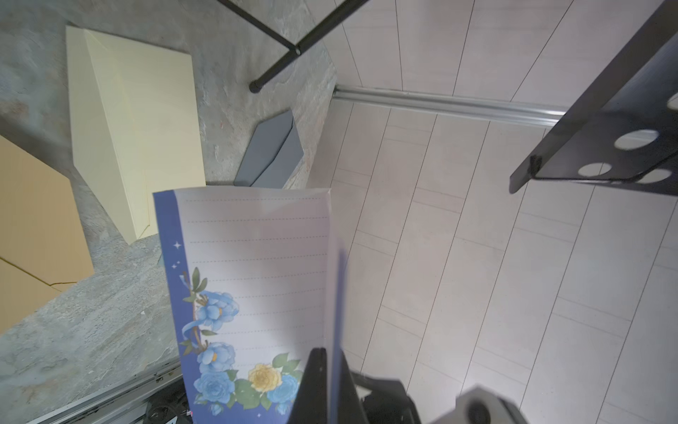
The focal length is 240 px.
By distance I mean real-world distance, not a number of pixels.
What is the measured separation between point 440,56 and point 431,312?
0.580 metres

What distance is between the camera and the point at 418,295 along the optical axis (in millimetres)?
655

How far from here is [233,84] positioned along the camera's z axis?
0.393 metres

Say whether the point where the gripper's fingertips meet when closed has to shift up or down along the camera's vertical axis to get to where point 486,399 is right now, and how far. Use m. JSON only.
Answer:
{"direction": "down", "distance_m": 0.095}

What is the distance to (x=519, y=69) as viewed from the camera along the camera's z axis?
47.7 centimetres

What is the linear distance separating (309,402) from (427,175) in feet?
2.231

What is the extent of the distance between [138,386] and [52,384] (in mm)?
130

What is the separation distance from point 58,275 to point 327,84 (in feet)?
2.105

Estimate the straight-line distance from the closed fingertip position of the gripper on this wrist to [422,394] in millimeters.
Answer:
714

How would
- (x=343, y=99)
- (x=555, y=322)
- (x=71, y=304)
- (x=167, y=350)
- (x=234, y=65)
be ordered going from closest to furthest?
1. (x=71, y=304)
2. (x=234, y=65)
3. (x=167, y=350)
4. (x=555, y=322)
5. (x=343, y=99)

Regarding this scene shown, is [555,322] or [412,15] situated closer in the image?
[412,15]

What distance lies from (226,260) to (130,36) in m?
0.304

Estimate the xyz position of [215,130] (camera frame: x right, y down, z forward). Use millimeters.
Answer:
(-187, -141, 387)

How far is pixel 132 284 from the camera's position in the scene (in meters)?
0.338

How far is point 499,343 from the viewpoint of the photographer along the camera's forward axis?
58.5cm

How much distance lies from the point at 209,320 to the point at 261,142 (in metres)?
0.420

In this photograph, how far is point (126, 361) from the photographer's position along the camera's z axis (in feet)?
1.185

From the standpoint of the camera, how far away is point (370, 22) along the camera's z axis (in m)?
0.488

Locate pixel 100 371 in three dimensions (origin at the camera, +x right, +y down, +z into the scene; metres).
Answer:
(-0.322, 0.196, 0.332)

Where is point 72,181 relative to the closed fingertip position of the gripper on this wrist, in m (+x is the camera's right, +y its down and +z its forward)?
(-0.273, -0.092, 0.157)

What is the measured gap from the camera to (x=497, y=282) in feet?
1.948

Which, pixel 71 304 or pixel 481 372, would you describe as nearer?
pixel 71 304

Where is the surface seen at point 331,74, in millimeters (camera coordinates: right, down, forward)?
(7, -388, 658)

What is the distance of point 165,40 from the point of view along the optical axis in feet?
0.959

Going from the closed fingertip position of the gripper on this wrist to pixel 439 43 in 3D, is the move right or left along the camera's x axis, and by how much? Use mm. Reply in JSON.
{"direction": "right", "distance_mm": 226}

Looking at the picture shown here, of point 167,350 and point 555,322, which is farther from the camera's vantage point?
point 555,322

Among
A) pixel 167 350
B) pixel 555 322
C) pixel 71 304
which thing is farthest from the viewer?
pixel 555 322
